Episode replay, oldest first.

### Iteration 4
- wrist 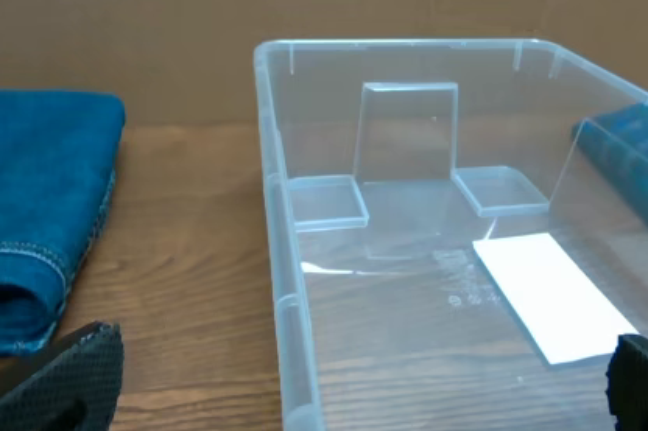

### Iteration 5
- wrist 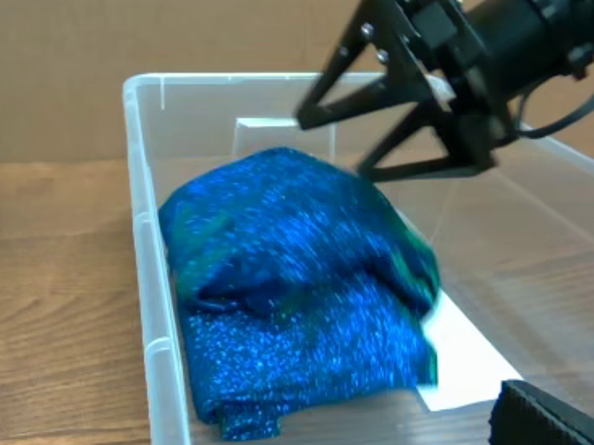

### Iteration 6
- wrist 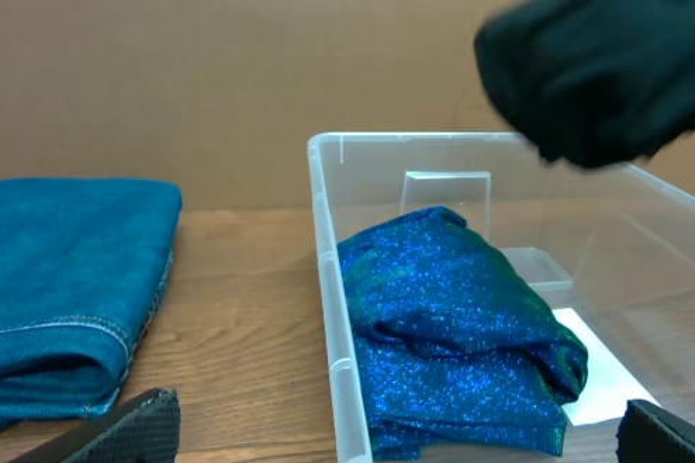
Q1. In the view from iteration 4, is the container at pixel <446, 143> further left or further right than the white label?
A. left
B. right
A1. A

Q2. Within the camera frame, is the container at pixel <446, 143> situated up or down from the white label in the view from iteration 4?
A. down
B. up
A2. B

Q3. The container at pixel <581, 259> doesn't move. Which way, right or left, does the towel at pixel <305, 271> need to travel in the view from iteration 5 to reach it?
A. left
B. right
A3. B

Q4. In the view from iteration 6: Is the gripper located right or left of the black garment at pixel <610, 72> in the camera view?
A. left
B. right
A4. A

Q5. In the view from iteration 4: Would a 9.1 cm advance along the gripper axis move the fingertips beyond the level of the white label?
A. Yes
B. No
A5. B

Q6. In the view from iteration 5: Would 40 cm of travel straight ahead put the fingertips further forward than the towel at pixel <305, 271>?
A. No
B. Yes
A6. B

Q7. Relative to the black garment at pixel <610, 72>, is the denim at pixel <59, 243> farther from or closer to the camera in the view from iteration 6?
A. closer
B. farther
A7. B

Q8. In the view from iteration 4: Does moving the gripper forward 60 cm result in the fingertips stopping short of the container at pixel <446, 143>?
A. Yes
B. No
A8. B

